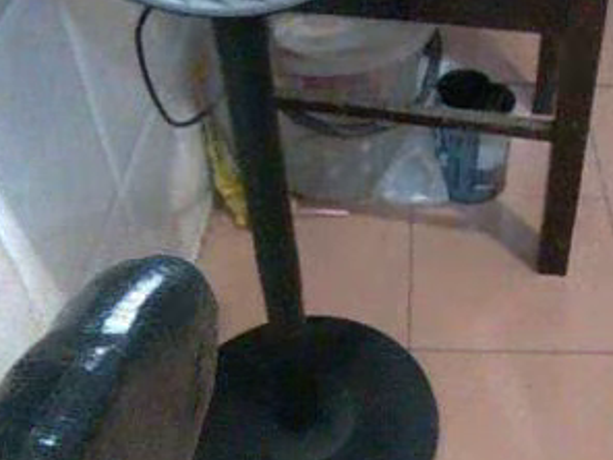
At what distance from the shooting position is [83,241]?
723 millimetres

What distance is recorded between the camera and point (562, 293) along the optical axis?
1.00 metres

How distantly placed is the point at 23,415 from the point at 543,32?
79.9cm

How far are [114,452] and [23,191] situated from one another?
1.905 feet

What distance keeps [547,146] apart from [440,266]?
0.29m

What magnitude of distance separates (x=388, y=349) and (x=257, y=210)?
1.049ft

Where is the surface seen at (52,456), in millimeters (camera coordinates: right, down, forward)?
(-19, 17, 66)

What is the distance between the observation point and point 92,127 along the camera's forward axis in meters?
0.73

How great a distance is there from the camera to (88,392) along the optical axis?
2.83 inches

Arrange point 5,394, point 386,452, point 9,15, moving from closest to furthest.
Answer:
point 5,394, point 9,15, point 386,452

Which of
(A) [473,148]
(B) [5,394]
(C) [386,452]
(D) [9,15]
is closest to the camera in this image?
(B) [5,394]

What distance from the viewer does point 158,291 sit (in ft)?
0.30

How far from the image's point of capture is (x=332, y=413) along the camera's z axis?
892 millimetres

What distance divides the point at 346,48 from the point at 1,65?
0.41 m

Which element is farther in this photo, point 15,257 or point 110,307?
point 15,257

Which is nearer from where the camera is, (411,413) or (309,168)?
(411,413)

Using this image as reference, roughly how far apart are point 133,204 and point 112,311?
0.77m

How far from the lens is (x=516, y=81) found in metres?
1.31

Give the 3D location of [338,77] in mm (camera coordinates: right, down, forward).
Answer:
(38, -169, 948)

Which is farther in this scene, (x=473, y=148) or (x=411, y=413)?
(x=473, y=148)

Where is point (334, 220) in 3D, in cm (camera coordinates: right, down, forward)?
(3.9, -1.2, 111.7)

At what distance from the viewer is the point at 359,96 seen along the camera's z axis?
3.201 feet

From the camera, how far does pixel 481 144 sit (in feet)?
3.44
